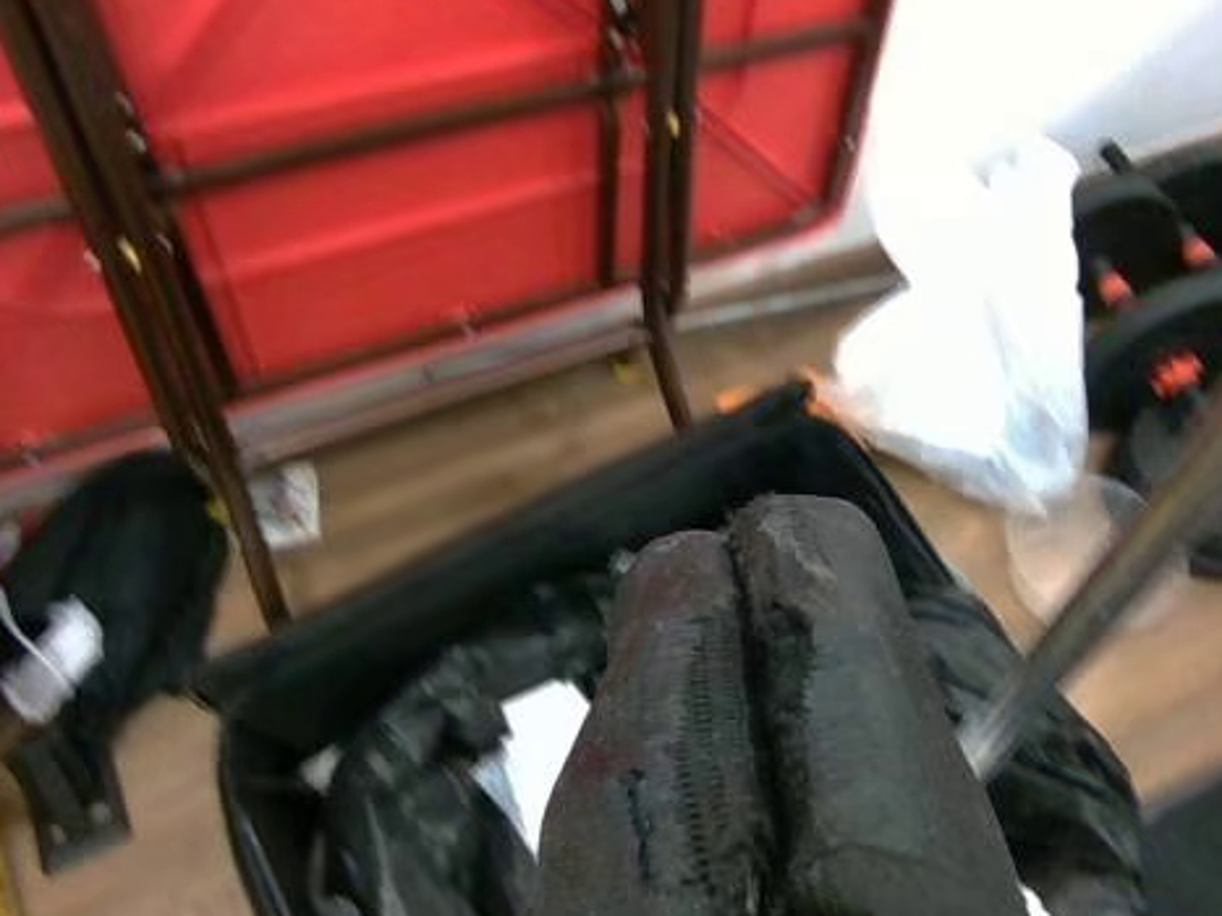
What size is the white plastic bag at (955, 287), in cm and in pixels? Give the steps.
Real span ~ 30.4 cm
Opposite edges: (951, 172), (964, 491)
Span in the image = sqrt((964 - 951)**2 + (491 - 172)**2) = 319 px
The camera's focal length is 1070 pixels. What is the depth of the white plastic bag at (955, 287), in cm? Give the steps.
Depth = focal length * real span / span in the image = 1070 * 30.4 / 319 = 102.0 cm
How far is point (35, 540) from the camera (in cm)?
85.9
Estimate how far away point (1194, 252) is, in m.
1.148
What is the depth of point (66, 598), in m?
0.847
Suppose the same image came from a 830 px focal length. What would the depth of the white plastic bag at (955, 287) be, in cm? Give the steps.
Depth = focal length * real span / span in the image = 830 * 30.4 / 319 = 79.1 cm
